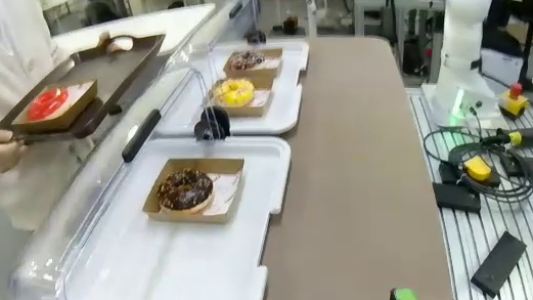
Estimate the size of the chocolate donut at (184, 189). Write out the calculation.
Physical span ~ 9.0 cm
Opposite edges: (158, 198), (211, 180)
Span in the image = sqrt((211 - 158)**2 + (198 - 180)**2) = 56 px
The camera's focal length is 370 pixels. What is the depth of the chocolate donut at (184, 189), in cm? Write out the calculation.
Depth = focal length * physical span / span in the image = 370 * 9.0 / 56 = 59.5 cm
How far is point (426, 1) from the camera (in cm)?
182.5
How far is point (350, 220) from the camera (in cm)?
54.1
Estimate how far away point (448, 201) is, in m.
0.711
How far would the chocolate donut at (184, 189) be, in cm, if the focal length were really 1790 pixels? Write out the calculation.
Depth = focal length * physical span / span in the image = 1790 * 9.0 / 56 = 287.7 cm
